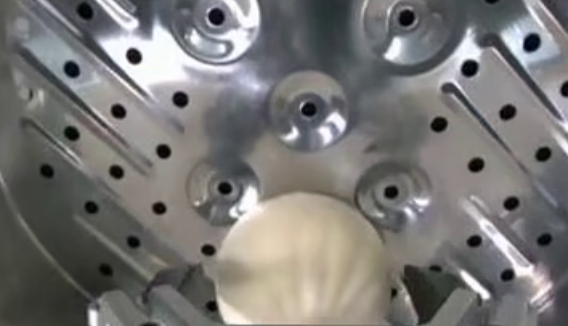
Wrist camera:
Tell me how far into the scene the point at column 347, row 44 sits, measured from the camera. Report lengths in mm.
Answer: Somewhere near 236 millimeters.
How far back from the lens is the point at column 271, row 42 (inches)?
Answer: 9.4 inches, roughly.
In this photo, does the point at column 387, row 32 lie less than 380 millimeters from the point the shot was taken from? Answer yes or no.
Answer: Yes.
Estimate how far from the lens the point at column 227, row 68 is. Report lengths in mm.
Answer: 238 millimeters or so.
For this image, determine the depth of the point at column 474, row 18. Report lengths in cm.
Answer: It's about 23.2 centimeters away.
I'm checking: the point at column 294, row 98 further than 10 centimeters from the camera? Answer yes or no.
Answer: Yes.
